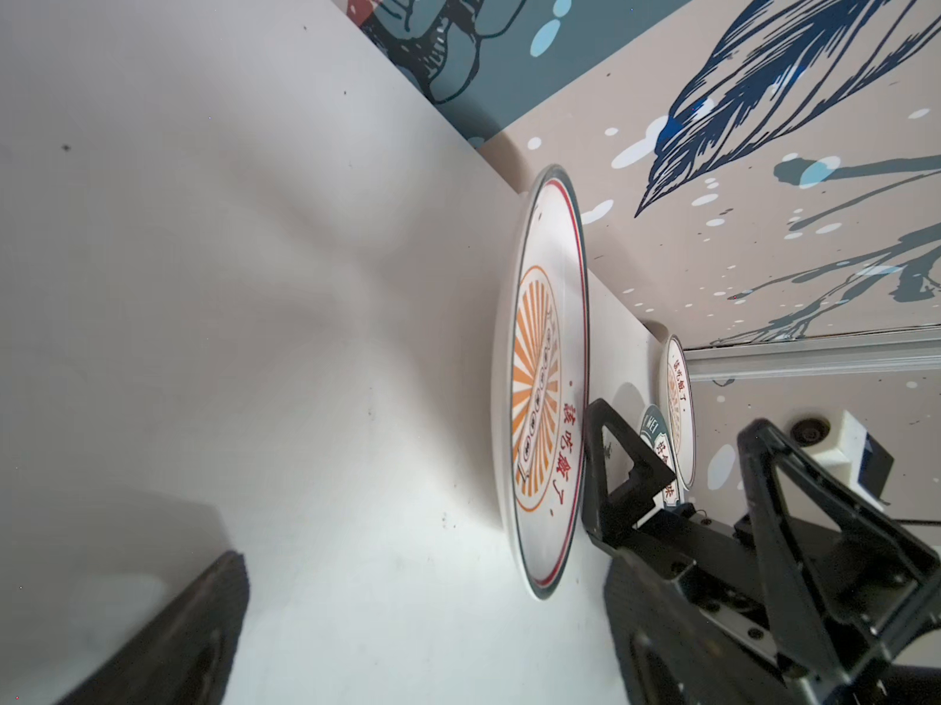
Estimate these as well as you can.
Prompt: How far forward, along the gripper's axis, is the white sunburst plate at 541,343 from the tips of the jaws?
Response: 133 mm.

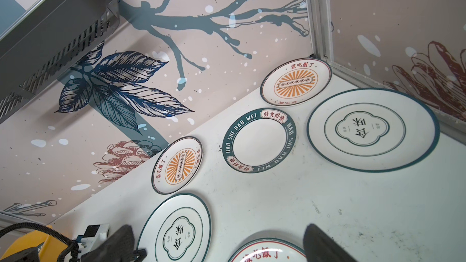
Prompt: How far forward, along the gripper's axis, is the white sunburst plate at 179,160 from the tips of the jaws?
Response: 372 mm.

